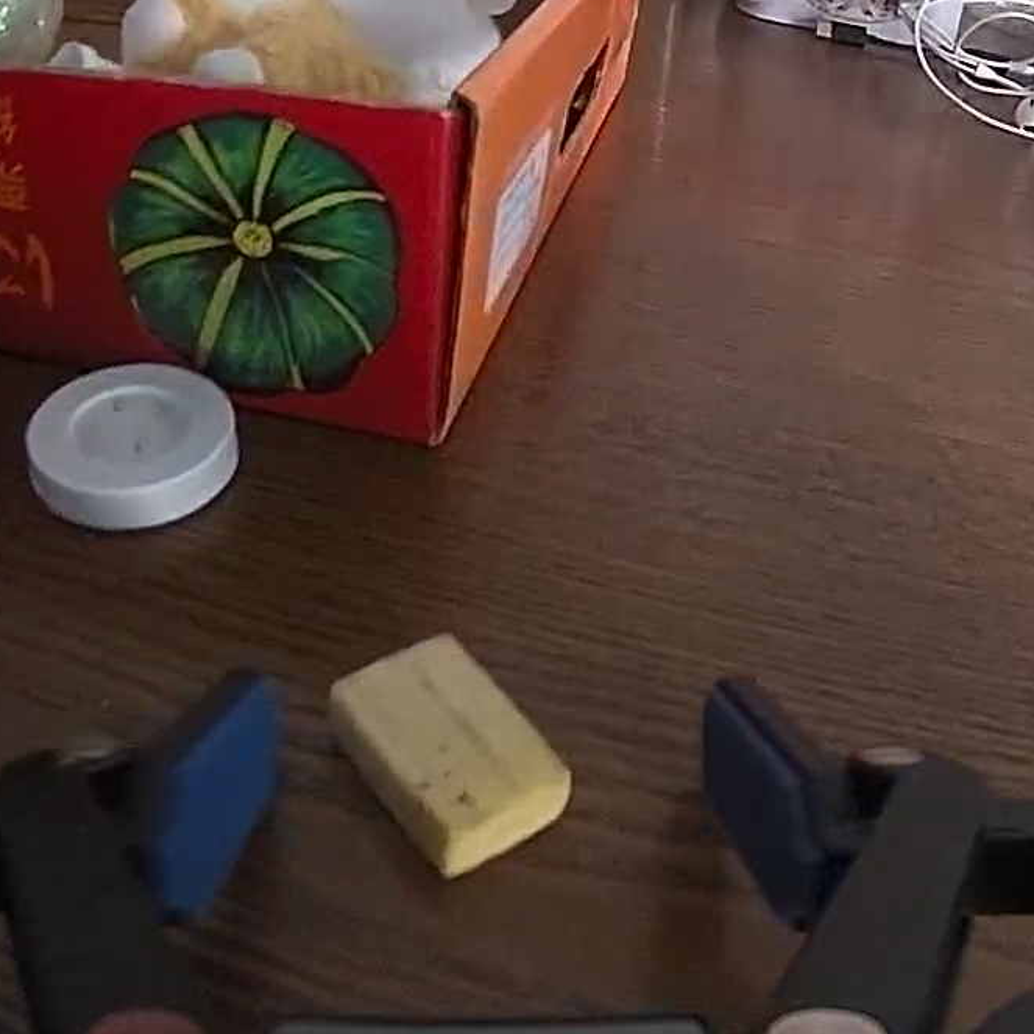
Which of these two is further from the camera: the yellow block at (440, 741), the white cap at (138, 445)?
white cap
How wide do my fingers need to spread to hold the yellow block at (440, 741), in centimetres? Just the number.
2.4
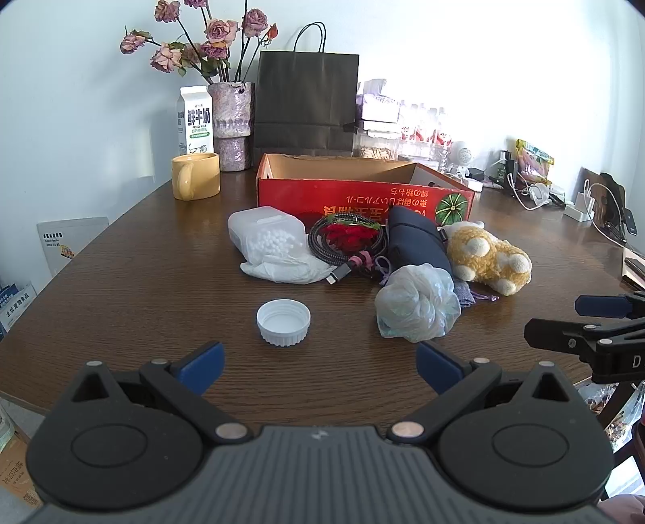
Which of these two is further from the camera: the red box at (307, 188), the black paper bag at (305, 93)?
black paper bag
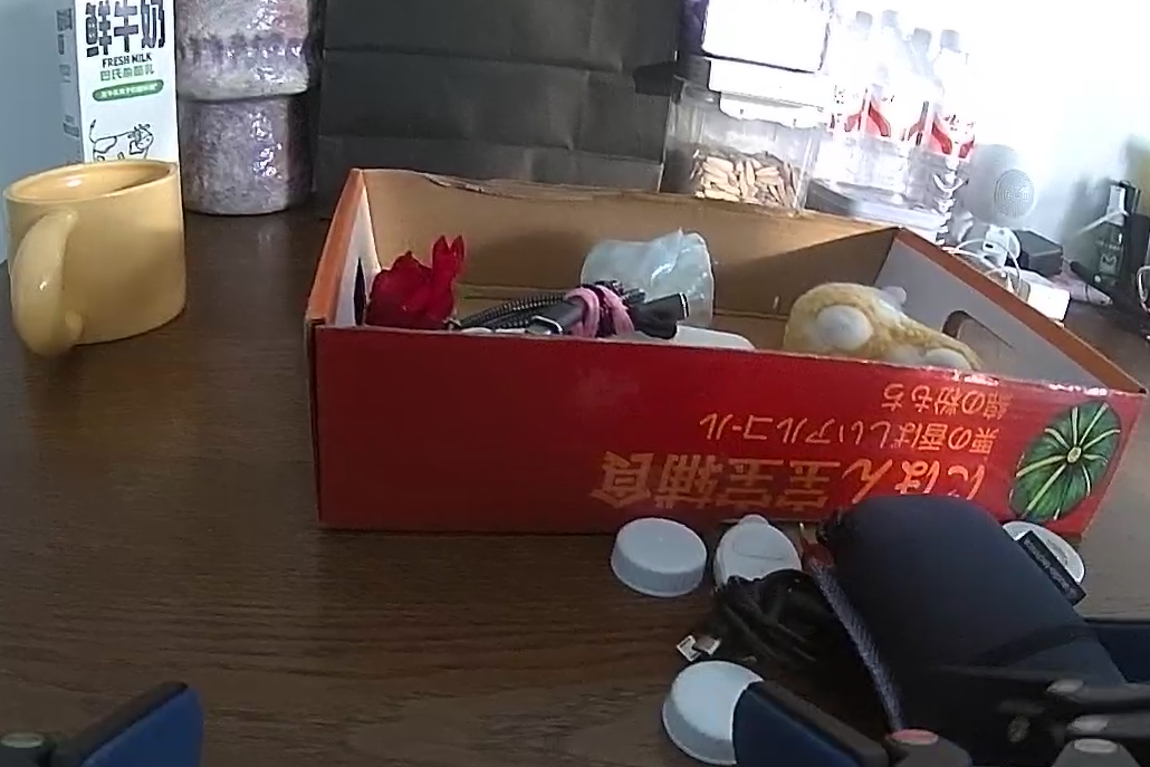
Which of these two is further from the camera: the red flower at (409, 295), the white bottle cap at (657, 557)?
red flower
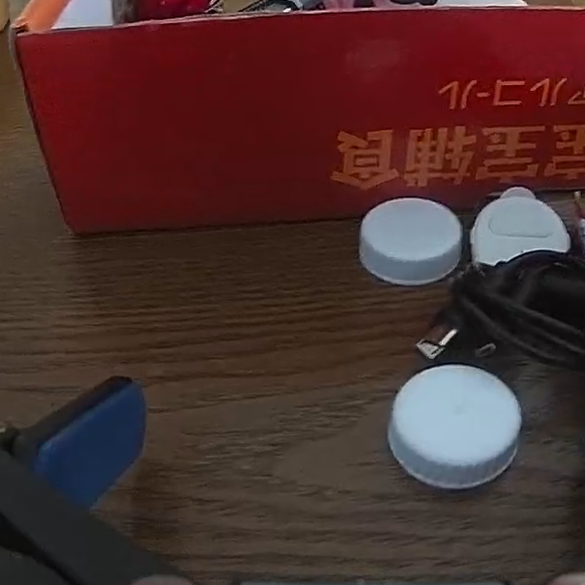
Which of these two is further from the camera: the red cardboard box at (216, 116), the white bottle cap at (453, 435)?
red cardboard box
